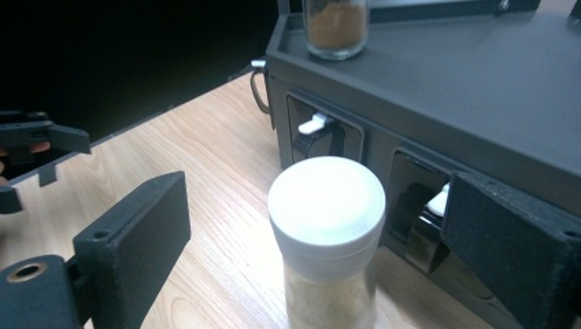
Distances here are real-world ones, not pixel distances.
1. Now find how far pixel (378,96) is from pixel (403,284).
roughly 15.1 centimeters
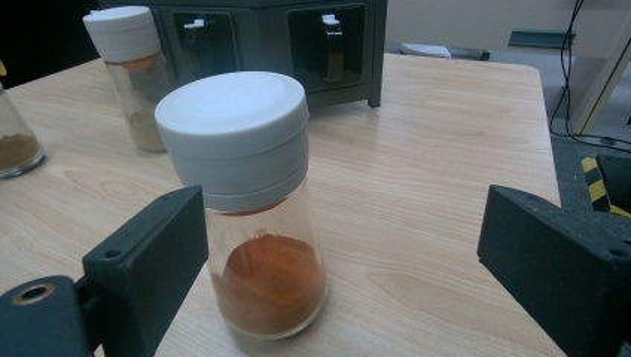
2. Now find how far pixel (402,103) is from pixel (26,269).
roughly 41.5 centimeters
